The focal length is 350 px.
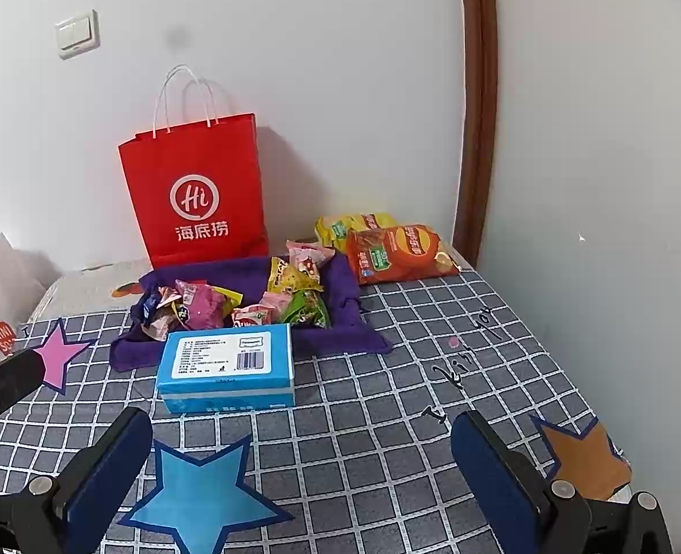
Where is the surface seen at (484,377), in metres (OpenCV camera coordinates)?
(0.192, 0.126, 0.423)

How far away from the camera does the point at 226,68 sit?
54.7 cm

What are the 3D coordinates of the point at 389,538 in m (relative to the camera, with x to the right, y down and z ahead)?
(0.052, 0.235, 0.255)

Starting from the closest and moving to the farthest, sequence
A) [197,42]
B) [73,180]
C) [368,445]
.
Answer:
[368,445]
[197,42]
[73,180]

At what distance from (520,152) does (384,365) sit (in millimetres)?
512

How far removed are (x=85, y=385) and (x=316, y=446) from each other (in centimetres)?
33.8

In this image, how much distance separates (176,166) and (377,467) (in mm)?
517

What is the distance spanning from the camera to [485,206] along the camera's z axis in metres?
0.774

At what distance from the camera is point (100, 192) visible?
0.588 metres

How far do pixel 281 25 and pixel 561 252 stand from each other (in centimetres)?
65.2

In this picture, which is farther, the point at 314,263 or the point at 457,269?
the point at 457,269

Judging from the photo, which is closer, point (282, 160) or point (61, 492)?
point (61, 492)

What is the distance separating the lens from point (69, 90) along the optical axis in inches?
18.13

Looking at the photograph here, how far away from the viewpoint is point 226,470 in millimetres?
310

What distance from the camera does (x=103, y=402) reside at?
364mm

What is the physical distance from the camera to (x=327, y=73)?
1.971ft

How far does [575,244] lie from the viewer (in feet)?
1.698

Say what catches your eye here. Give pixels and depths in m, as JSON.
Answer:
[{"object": "blue tissue box", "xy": [230, 367], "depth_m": 0.362}, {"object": "red paper bag", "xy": [198, 195], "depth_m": 0.545}]
